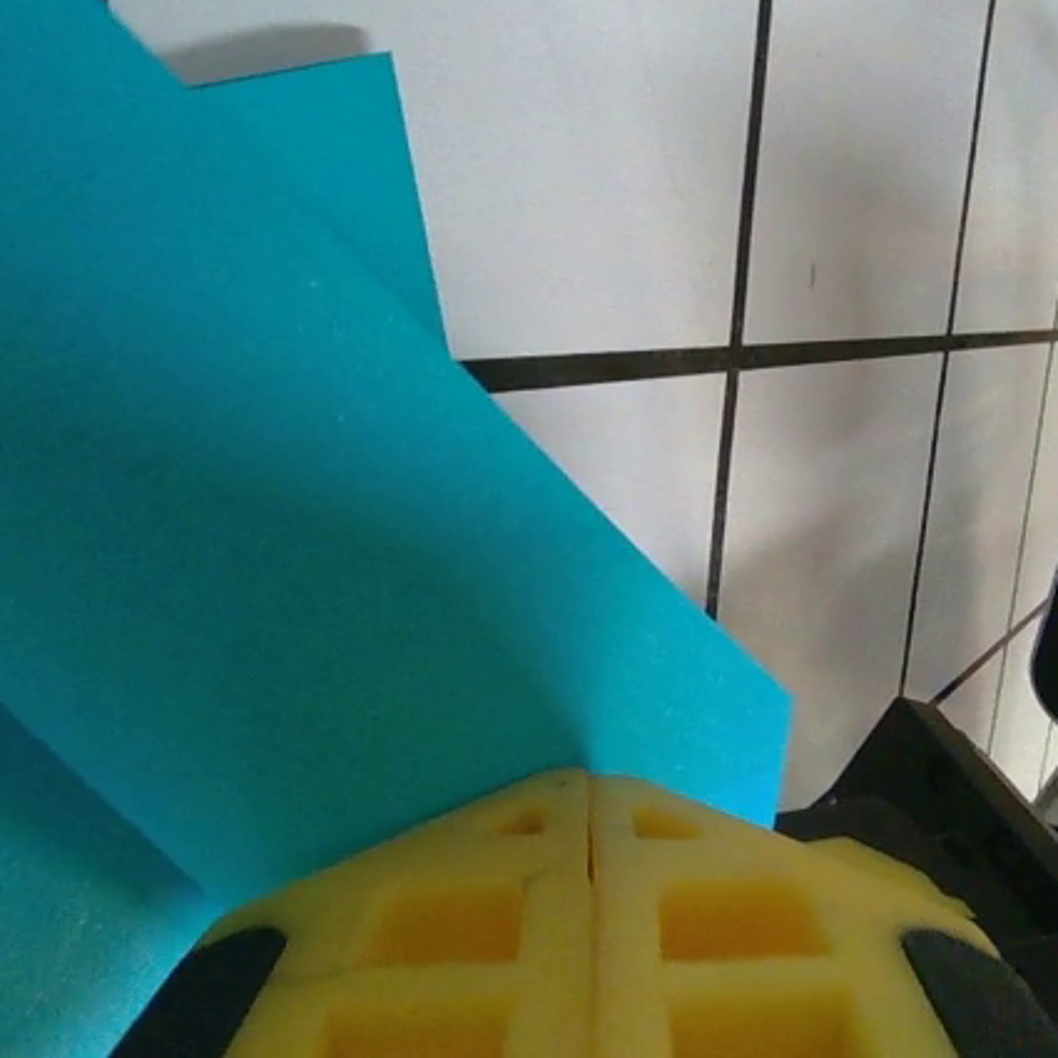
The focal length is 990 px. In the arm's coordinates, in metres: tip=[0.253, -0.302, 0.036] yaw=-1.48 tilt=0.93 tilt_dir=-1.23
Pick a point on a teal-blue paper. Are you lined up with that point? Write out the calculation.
Teal-blue paper: at (105, 411)
Spot straight below the gripper: (389, 738)
Offset right in the image ~ -0.033 m
Offset up in the image ~ 0.044 m
Image right, in the arm's axes = (cos(yaw), sin(yaw)) = (cos(-1.48), sin(-1.48)) = (0.091, -0.996)
Image up, in the arm's axes = (-sin(yaw), cos(yaw)) = (0.996, 0.091)
Move = offset right * image right + offset up * image up = -0.033 * (0.091, -0.996) + 0.044 * (0.996, 0.091) = (0.041, 0.037) m
Goal = tip + move = (0.253, -0.302) + (0.041, 0.037) = (0.294, -0.265) m
Distance to move = sqrt(0.041**2 + 0.037**2) = 0.055 m
Lined up (within 0.02 m)? 0.055 >= 0.02, so no
